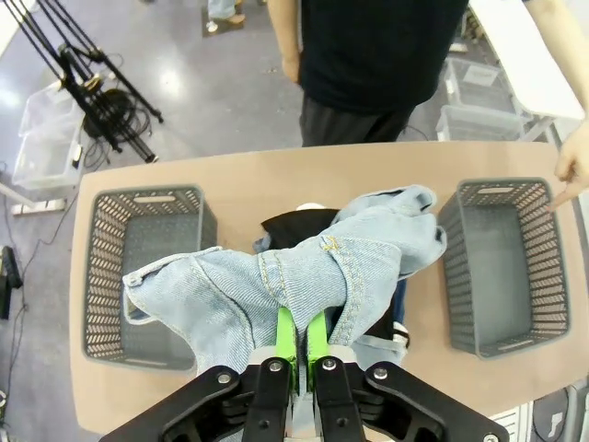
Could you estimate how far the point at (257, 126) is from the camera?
About 172.5 centimeters from the camera.
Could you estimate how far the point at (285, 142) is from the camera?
About 169.0 centimeters from the camera.
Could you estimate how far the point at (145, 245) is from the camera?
About 63.3 centimeters from the camera.
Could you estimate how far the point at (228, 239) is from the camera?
About 63.3 centimeters from the camera.
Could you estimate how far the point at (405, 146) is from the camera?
About 66.8 centimeters from the camera.
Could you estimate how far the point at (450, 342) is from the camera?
About 55.7 centimeters from the camera.
